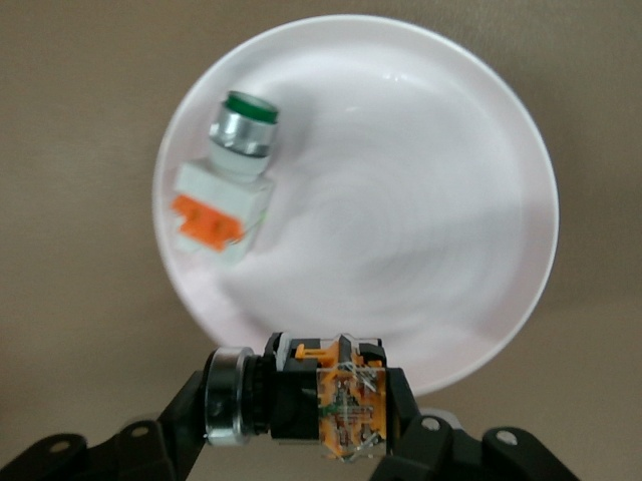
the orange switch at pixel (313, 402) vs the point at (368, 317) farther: The point at (368, 317).
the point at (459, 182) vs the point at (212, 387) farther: The point at (459, 182).
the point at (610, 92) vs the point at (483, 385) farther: The point at (483, 385).
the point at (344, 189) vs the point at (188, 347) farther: The point at (188, 347).
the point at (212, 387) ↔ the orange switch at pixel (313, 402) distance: 0.035 metres.
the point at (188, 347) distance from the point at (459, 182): 0.190 metres.
